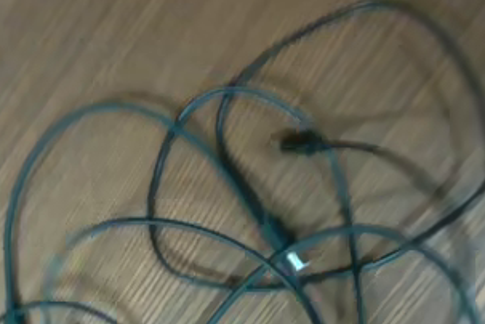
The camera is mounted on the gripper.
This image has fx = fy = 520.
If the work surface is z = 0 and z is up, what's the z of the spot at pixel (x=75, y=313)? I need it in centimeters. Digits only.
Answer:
0.0
